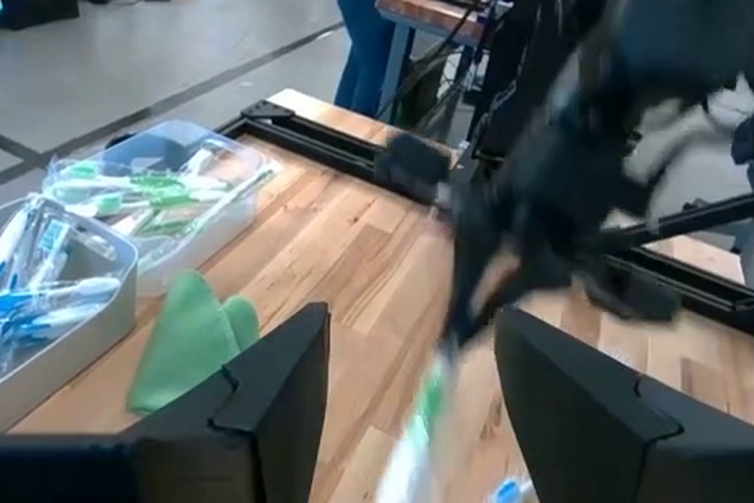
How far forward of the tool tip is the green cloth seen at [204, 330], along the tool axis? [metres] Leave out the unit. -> 0.311
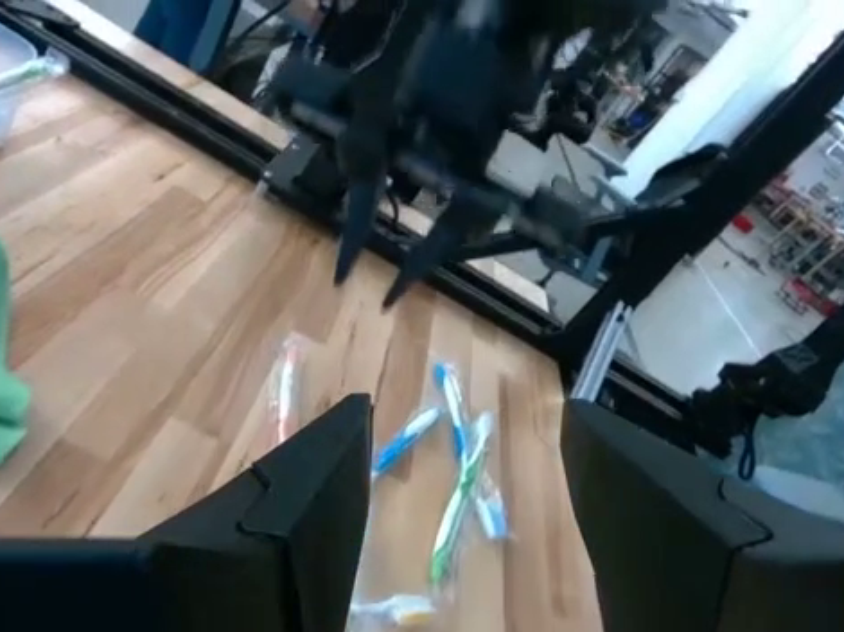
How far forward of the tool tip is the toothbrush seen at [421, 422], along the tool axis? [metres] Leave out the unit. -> 0.339
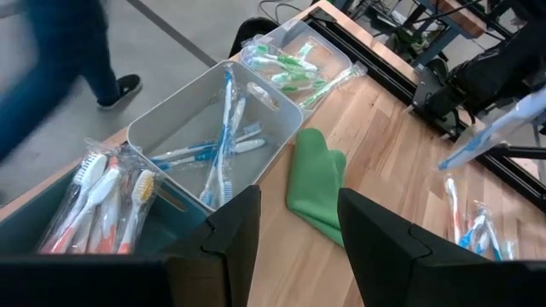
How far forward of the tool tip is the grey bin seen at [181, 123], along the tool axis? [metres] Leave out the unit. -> 0.261
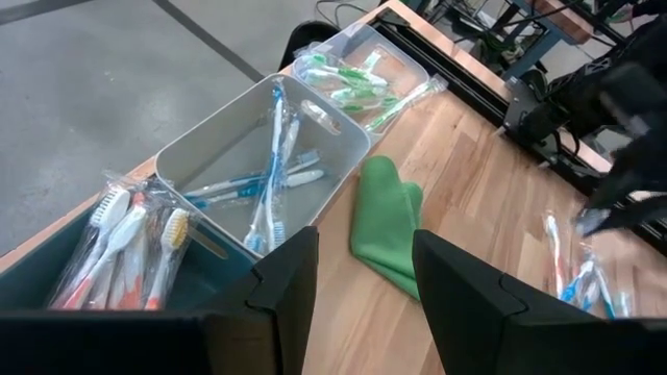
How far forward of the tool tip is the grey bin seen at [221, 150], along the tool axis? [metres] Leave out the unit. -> 0.261
